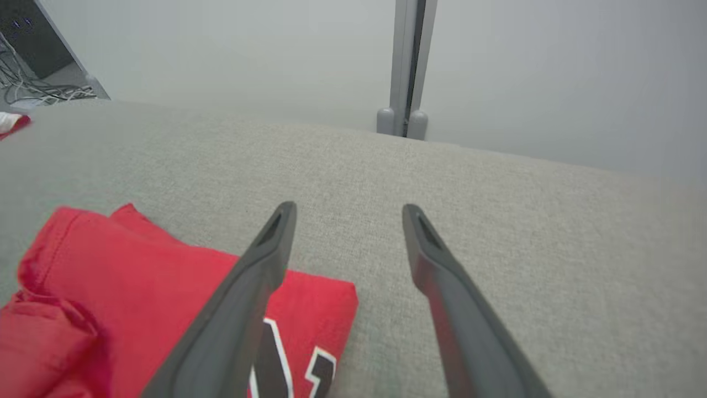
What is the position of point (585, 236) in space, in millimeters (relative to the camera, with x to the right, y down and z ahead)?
(185, 32, 207)

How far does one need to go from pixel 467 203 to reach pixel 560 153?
0.429m

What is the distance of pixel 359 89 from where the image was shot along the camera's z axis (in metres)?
0.562

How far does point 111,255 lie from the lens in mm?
153

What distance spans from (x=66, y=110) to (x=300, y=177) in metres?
0.452

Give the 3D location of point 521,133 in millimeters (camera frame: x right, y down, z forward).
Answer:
(330, -121, 518)

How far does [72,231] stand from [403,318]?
21.8cm

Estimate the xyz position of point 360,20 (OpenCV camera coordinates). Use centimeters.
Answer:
(1.6, -30.6, 46.6)

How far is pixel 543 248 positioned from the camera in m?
0.200

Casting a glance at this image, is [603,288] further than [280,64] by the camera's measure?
No

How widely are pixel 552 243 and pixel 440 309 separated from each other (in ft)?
0.605

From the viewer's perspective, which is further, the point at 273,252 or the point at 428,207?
the point at 428,207

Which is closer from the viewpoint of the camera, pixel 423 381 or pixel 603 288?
pixel 423 381

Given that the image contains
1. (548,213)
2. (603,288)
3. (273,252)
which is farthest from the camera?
(548,213)

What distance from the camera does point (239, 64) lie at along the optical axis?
61.2cm

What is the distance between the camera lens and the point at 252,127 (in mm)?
344

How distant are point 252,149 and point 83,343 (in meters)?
0.215

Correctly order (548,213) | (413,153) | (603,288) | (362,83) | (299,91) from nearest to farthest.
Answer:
(603,288)
(548,213)
(413,153)
(362,83)
(299,91)

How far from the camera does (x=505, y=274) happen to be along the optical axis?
18.5 centimetres

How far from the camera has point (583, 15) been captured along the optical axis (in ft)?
1.194

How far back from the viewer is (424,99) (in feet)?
1.759

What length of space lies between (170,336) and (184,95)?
0.800 meters

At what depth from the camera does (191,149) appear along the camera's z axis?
0.993ft
